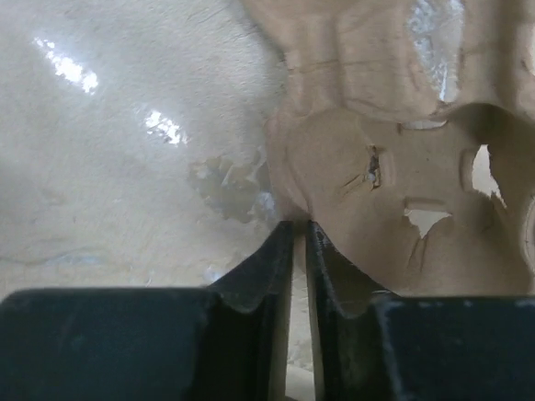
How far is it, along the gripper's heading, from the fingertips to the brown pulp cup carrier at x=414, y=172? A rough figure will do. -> About 3 cm along the axis.
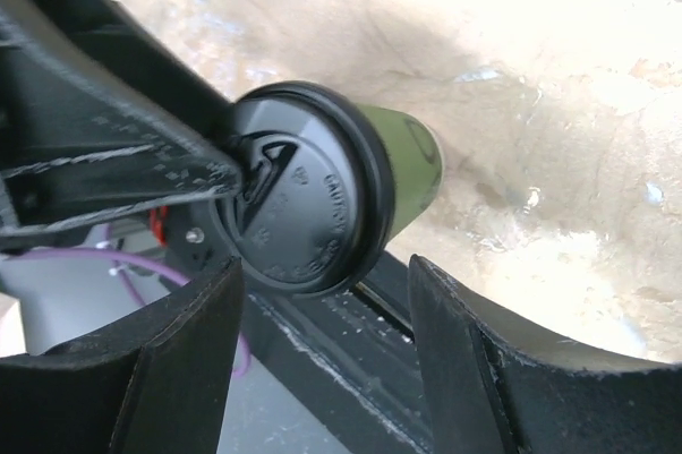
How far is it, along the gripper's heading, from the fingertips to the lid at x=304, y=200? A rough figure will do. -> About 3 cm along the axis.
